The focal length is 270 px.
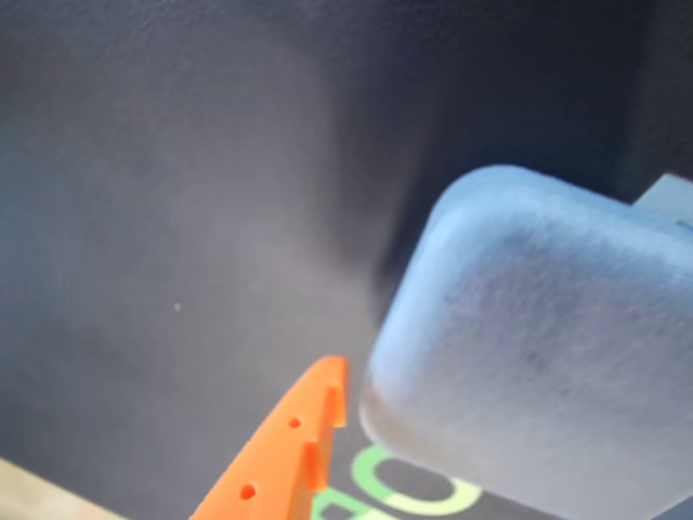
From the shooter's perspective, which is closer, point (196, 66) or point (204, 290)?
point (196, 66)

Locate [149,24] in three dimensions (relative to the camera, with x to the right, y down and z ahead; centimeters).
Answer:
(-6.8, -8.5, 9.5)

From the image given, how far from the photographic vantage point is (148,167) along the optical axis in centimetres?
11.7

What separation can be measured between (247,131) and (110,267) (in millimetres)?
111

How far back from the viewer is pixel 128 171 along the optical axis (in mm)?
120

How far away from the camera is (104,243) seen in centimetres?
13.9

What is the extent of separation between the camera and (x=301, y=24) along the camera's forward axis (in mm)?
89

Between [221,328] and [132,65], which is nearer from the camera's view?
[132,65]

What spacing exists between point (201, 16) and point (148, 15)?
2.1 centimetres

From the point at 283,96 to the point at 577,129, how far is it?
102mm

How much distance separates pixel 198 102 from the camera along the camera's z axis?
10.3 cm

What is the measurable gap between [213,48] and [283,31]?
0.087ft

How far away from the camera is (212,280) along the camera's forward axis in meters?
0.137

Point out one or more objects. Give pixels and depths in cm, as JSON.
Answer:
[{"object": "dark grey mat", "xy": [183, 183], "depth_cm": 11.8}]

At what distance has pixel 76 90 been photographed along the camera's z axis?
0.109m

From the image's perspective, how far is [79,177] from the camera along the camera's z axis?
0.125m

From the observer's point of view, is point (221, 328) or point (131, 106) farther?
point (221, 328)

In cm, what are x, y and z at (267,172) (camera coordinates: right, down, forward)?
(-2.9, -3.6, 11.0)
